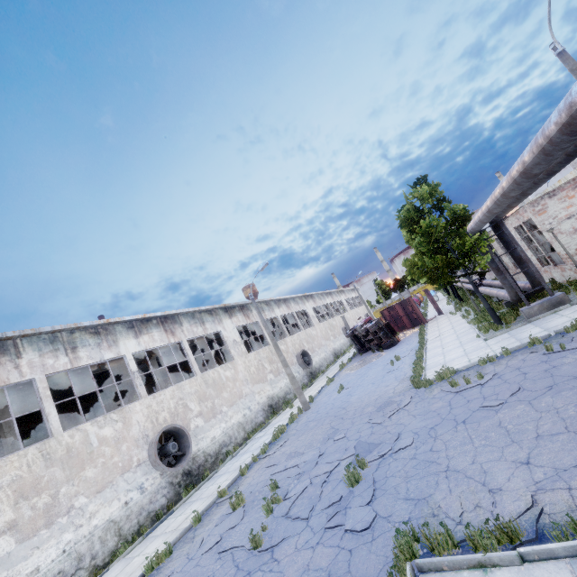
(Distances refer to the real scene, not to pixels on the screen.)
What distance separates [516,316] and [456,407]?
9.51 m

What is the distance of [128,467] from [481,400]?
48.9 feet

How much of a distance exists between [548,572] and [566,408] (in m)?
4.13

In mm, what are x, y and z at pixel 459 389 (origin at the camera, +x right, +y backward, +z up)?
(6139, -10367, -3612)

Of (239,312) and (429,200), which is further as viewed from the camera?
(239,312)

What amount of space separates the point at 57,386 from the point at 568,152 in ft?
104

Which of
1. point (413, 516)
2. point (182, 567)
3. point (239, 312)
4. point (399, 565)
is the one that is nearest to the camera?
point (399, 565)

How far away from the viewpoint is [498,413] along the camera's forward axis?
7.67 meters

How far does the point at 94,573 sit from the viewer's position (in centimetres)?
1039

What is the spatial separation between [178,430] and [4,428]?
7.40 meters

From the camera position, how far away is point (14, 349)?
12289mm

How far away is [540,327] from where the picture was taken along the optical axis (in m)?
12.1

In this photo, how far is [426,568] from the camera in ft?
14.8

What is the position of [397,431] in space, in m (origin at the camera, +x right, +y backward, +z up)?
(3.64, -9.66, -4.78)

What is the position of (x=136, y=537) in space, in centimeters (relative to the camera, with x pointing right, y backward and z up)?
(-641, -1218, -1052)

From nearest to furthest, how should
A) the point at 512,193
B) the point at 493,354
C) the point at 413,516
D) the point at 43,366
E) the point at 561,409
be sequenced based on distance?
the point at 413,516
the point at 561,409
the point at 512,193
the point at 493,354
the point at 43,366

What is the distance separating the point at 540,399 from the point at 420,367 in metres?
7.17

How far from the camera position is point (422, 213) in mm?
16344

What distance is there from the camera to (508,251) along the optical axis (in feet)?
47.7

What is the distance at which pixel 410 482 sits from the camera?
6.77 metres

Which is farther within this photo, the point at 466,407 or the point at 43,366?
the point at 43,366

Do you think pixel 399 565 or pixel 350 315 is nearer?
pixel 399 565

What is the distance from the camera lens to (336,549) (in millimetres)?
5934
